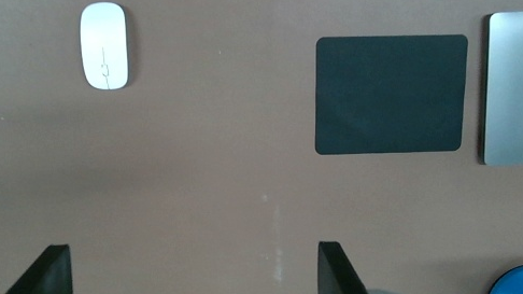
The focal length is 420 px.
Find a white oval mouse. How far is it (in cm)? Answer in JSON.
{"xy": [103, 23], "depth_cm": 53.6}
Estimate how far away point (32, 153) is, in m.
0.574
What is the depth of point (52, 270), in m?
0.133
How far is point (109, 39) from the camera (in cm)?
53.8
